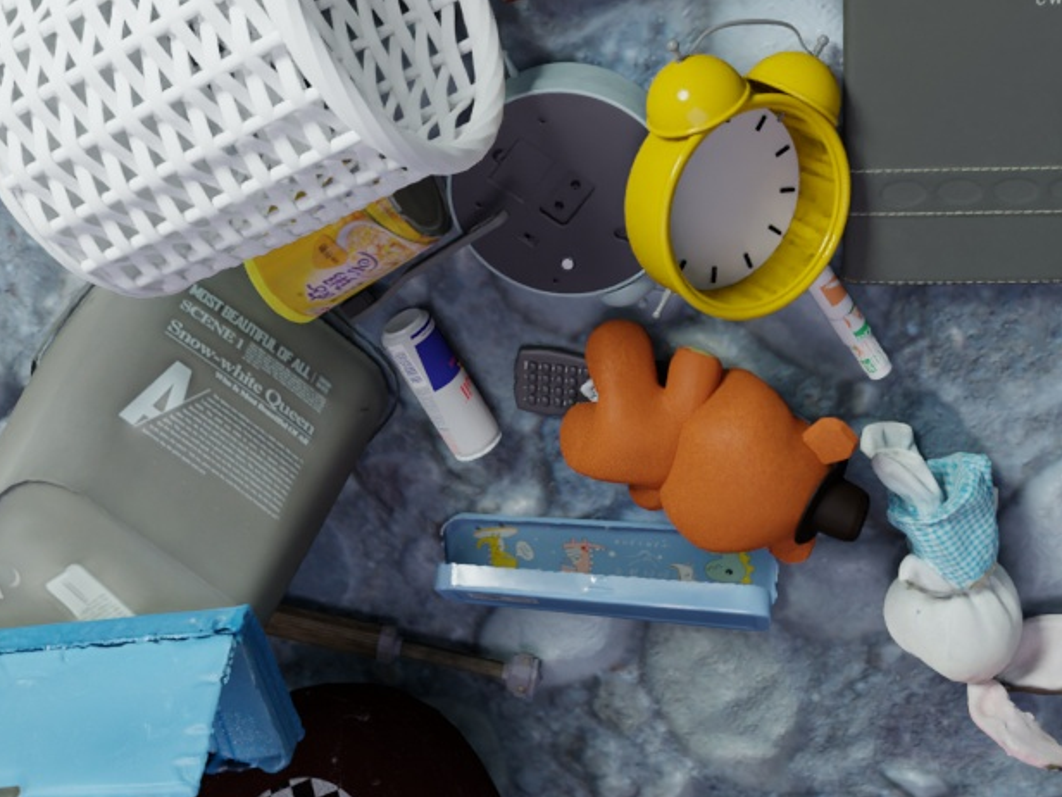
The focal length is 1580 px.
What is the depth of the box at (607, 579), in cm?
98.4
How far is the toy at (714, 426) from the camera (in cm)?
87.2
